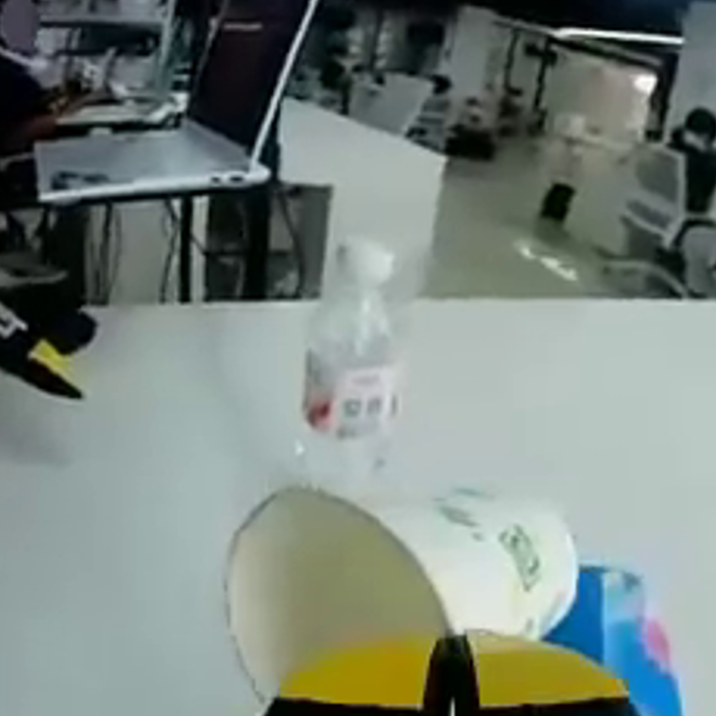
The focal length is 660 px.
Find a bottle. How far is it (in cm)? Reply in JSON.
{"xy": [356, 347], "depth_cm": 38.1}
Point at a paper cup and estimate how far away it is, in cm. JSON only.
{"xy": [328, 571], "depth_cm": 13.4}
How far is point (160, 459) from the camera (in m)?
0.454
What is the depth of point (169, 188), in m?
0.655
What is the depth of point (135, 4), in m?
3.884
